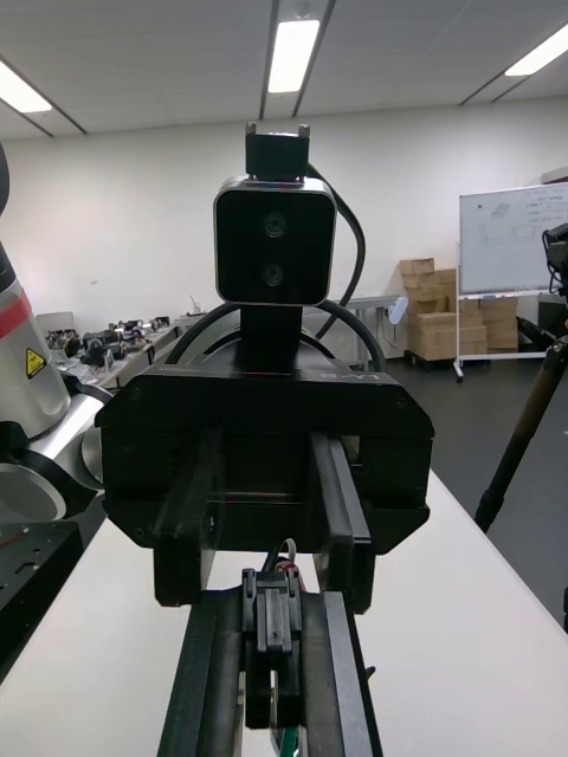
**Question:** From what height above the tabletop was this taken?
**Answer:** 0.492 metres.

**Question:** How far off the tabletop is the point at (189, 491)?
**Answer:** 0.439 metres.

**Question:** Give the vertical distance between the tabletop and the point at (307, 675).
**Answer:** 0.421 metres.

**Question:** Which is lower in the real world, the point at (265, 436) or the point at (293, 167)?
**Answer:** The point at (265, 436).

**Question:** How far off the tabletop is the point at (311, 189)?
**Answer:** 0.513 metres.

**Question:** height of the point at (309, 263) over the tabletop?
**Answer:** 0.490 metres.

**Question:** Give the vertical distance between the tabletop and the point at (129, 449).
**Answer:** 0.433 metres.

